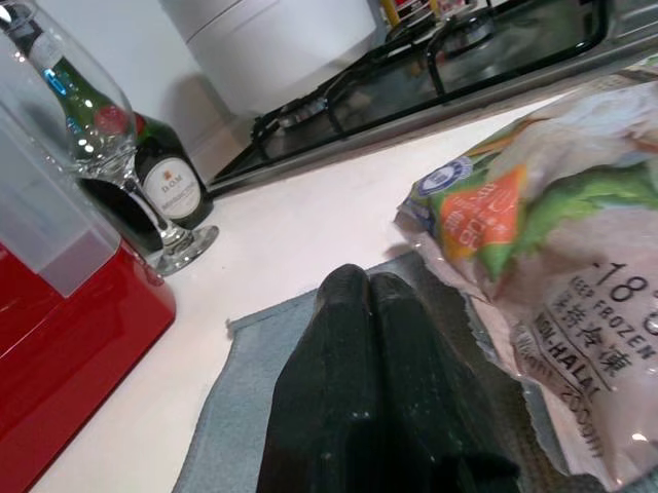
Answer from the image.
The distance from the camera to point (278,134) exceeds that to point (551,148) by 362 mm.
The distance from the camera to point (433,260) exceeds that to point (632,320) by 58 mm.
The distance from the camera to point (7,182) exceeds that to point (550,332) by 110 mm.
